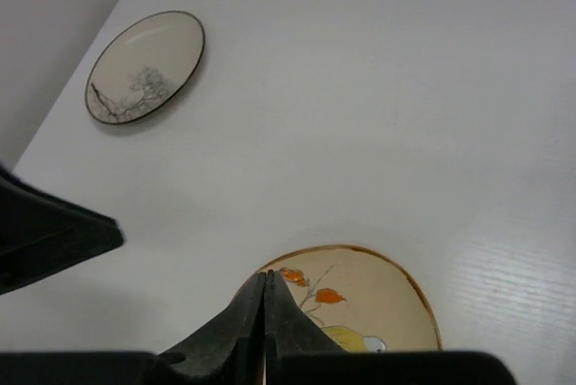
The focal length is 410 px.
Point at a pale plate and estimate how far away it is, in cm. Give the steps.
Pixel: (151, 60)
Opposite edges: (94, 117), (194, 17)
Size in the image = sqrt((194 - 94)**2 + (117 - 17)**2) = 141 px
True size ~ 21.1 cm
Distance from the camera = focal length * true size / size in the image = 410 * 21.1 / 141 = 61.4 cm
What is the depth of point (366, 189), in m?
0.416
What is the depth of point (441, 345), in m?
0.312
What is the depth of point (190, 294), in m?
0.441
